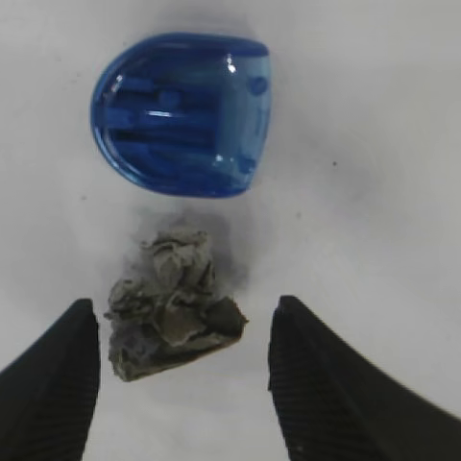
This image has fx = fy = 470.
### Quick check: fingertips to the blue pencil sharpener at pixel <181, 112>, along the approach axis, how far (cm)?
0.7

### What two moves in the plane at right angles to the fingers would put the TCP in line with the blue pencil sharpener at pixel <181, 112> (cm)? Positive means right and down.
[+0.0, -5.0]

